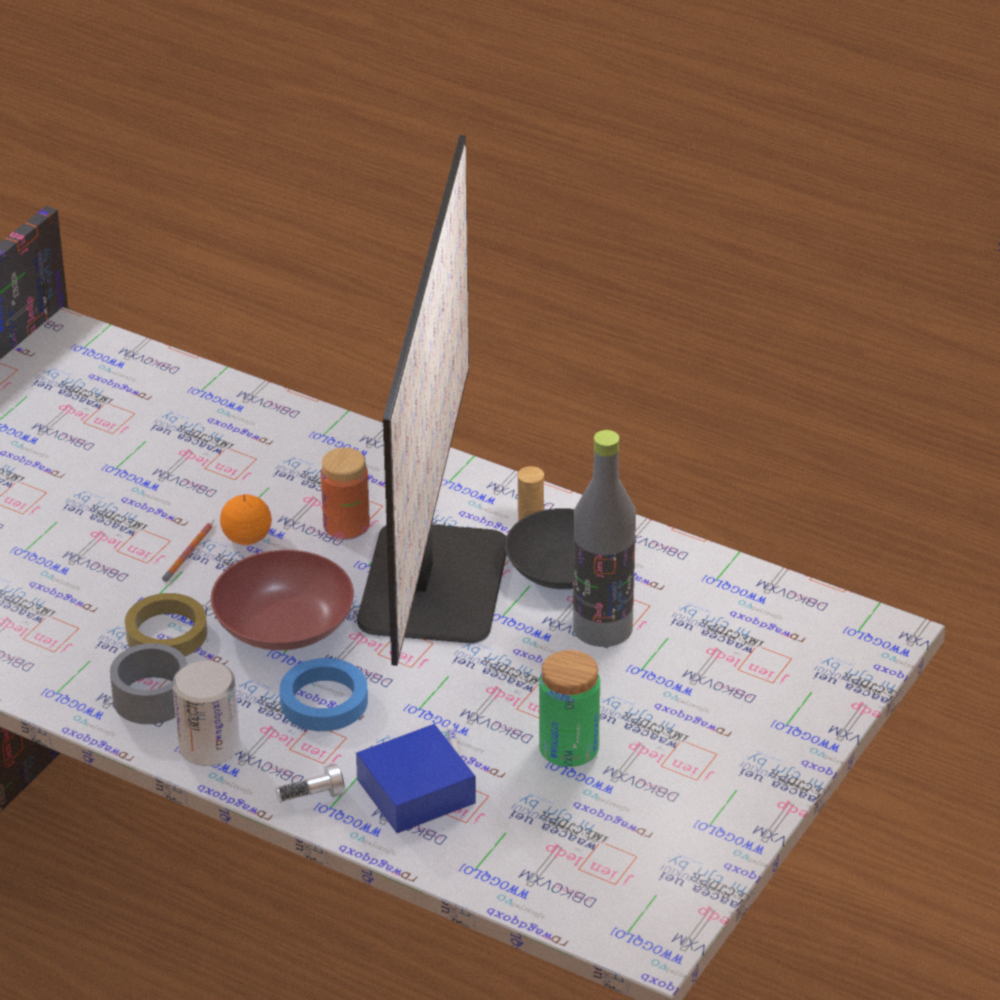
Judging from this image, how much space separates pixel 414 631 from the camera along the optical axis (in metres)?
4.053

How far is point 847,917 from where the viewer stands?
4.741 metres

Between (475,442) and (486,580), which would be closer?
(486,580)

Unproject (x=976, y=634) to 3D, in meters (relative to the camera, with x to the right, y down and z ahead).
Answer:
(0.770, 0.217, 5.230)

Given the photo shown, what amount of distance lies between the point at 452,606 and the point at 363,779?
0.338 meters

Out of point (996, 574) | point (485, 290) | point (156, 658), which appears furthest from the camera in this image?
point (485, 290)

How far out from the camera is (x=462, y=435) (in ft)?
18.529

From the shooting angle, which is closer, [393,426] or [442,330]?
[393,426]

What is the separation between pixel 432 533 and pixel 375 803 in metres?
0.498

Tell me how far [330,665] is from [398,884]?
35.9 centimetres

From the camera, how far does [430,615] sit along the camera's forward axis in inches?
160.51

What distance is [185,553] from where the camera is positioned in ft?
13.701

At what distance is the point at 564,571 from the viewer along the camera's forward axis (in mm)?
4152

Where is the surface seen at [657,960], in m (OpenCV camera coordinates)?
(0.177, 0.516, 3.629)

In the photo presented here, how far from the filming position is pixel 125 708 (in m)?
3.931

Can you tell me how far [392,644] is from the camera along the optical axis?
3813 millimetres

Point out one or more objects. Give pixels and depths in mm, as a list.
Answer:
- bottle (604,552): 3947 mm
- box (416,778): 3794 mm

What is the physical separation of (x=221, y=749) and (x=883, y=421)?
211.5 cm
